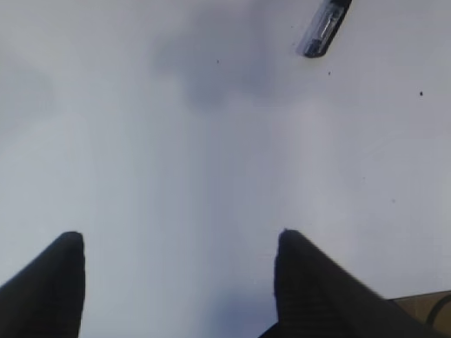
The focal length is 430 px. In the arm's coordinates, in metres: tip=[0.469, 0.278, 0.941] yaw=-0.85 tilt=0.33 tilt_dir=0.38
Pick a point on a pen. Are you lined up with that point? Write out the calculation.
Pen: pixel (334, 15)
Spot straight below the gripper: (148, 183)
Gap right in the image ≈ 0.120 m
Gap up in the image ≈ 0.112 m
Image right, in the arm's axes = (cos(yaw), sin(yaw)) = (cos(-0.85), sin(-0.85)) = (0.660, -0.751)
Image up, in the arm's axes = (-sin(yaw), cos(yaw)) = (0.751, 0.660)
Move = gap right × image right + gap up × image up = 0.120 × (0.660, -0.751) + 0.112 × (0.751, 0.660) = (0.163, -0.016) m
Target = tip + move = (0.469, 0.278) + (0.163, -0.016) = (0.632, 0.262) m
Length of the move = √(0.163² + (-0.016)²) = 0.164 m
Lined up (within 0.02 m)? 0.164 ≥ 0.02, so no
